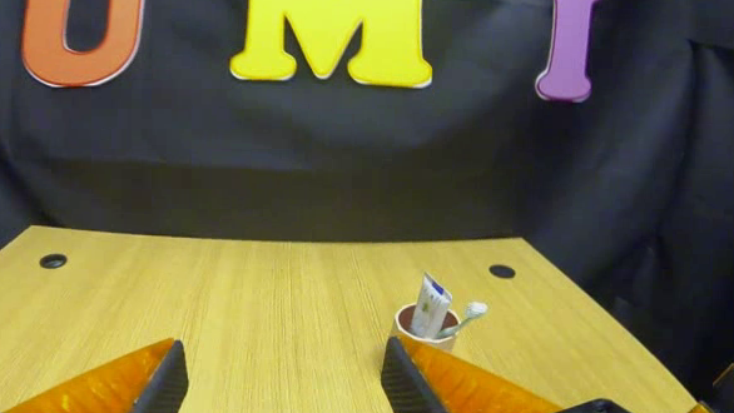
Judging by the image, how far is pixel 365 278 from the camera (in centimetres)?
44.1

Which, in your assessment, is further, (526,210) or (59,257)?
(526,210)

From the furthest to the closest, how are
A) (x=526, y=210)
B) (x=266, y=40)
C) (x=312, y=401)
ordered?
(x=526, y=210) → (x=266, y=40) → (x=312, y=401)

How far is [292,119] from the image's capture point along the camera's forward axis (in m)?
0.404

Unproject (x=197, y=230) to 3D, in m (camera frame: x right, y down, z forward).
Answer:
(-0.203, 0.035, 0.450)

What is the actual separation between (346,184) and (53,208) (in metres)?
0.377

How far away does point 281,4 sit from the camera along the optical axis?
0.353 m

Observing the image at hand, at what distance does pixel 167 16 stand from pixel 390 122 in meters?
0.271

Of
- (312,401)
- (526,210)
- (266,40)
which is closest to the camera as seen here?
(312,401)

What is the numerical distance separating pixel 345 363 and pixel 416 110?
30.6 centimetres

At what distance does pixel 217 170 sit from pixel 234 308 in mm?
172

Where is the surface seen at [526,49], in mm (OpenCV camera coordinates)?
(213, -219, 447)

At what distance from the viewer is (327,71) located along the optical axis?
0.395m

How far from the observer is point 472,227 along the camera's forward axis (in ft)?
1.740

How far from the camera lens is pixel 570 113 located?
1.571ft

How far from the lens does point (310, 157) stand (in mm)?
430

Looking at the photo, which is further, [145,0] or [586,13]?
[586,13]

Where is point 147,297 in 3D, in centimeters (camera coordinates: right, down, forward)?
(-21.9, 10.9, 35.4)

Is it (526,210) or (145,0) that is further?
(526,210)

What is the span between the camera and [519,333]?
38.8 centimetres

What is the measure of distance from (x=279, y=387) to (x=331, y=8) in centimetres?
40.6

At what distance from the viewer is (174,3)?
1.049 ft

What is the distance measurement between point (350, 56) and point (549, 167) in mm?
312
